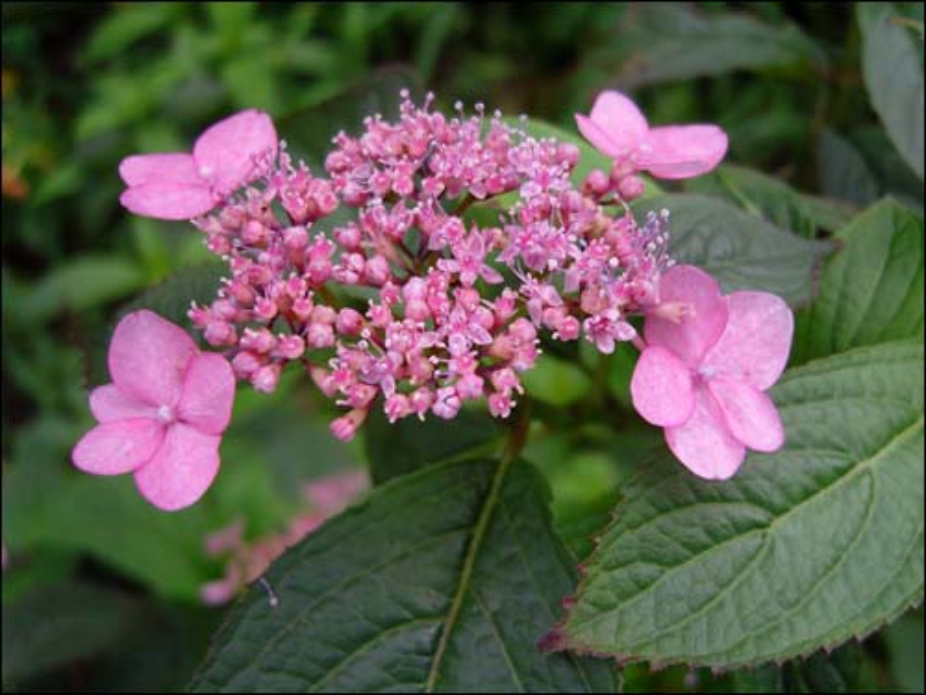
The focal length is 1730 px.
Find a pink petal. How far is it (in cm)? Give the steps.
Location: (754, 340)
Edge pixels: (739, 379), (769, 295)
Span in the image = √((769 - 739)² + (379 - 295)²) = 89 px
Actual span ≈ 1.2 cm
Depth = focal length × actual span / span in the image = 1730 × 1.2 / 89 = 23.3 cm
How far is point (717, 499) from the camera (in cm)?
24.3
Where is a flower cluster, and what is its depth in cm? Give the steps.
Location: (425, 265)
Edge pixels: (113, 343), (763, 304)
Span in the image = √((763 - 113)² + (343 - 304)²) = 651 px
Actual span ≈ 8.9 cm
Depth = focal length × actual span / span in the image = 1730 × 8.9 / 651 = 23.7 cm
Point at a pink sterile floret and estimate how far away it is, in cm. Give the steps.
Location: (712, 371)
Edge pixels: (710, 277), (717, 479)
Span in the image = √((717 - 710)² + (479 - 277)²) = 202 px
Actual span ≈ 2.7 cm
Depth = focal length × actual span / span in the image = 1730 × 2.7 / 202 = 23.1 cm
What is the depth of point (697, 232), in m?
0.255
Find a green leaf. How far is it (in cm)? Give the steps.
Location: (738, 247)
Edge pixels: (638, 202), (812, 278)
Span in the image = √((812 - 638)² + (278 - 202)²) = 190 px
Actual span ≈ 2.8 cm
Depth = focal length × actual span / span in the image = 1730 × 2.8 / 190 = 25.5 cm
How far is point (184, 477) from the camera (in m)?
0.224
